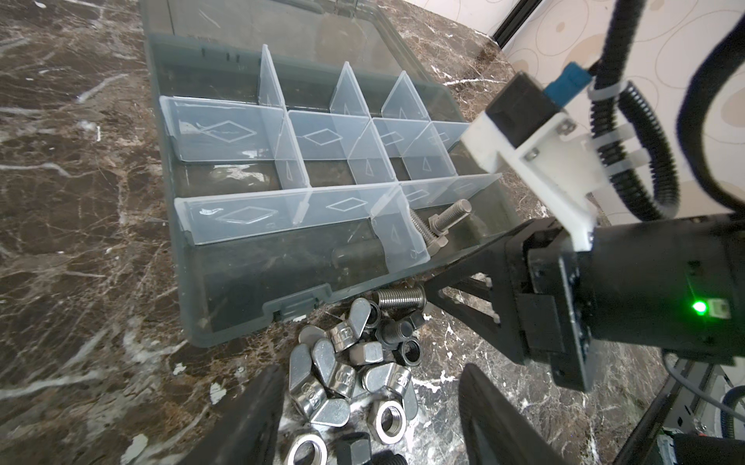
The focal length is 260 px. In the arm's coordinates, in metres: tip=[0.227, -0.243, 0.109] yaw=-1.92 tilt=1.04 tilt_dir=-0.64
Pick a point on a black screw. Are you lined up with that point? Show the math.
Black screw: at (397, 332)
Where the gripper would land, going straight down: (305, 386)
Offset right in the image: about 0.059 m
Offset up in the image: about 0.031 m
Image right, in the arm's axes = (cos(yaw), sin(yaw)) = (cos(-1.92), sin(-1.92)) = (-0.342, -0.940)
Image up, in the arm's axes = (-sin(yaw), cos(yaw)) = (0.940, -0.342)
Move = offset right * image right + offset up * image up = 0.059 * (-0.342, -0.940) + 0.031 * (0.940, -0.342) = (0.009, -0.066) m
New position = tip + move = (0.227, -0.243) + (0.009, -0.066) = (0.236, -0.309) m
Length of the move = sqrt(0.009^2 + (-0.066)^2) = 0.067 m
Lined up (within 0.02 m)? 0.067 >= 0.02, so no
